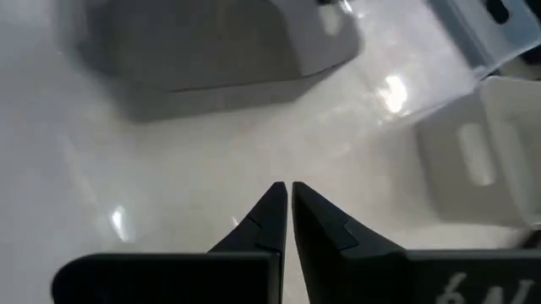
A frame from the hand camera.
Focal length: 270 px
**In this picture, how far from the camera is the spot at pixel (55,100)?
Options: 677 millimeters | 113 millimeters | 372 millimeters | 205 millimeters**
205 millimeters

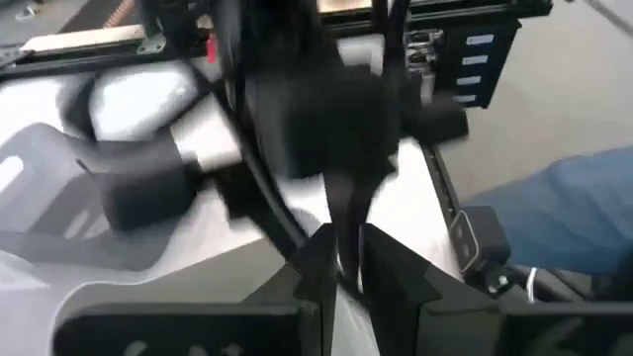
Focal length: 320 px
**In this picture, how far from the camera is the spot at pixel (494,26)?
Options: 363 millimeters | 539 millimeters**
539 millimeters

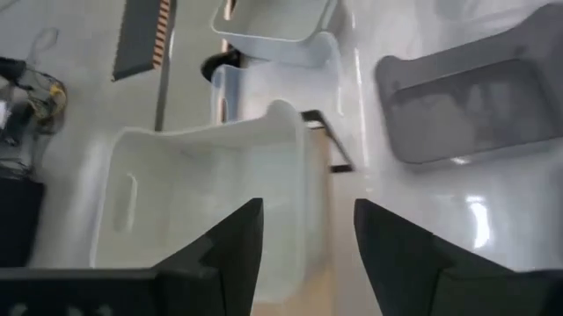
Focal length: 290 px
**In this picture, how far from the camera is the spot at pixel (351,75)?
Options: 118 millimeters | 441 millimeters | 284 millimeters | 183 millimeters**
441 millimeters

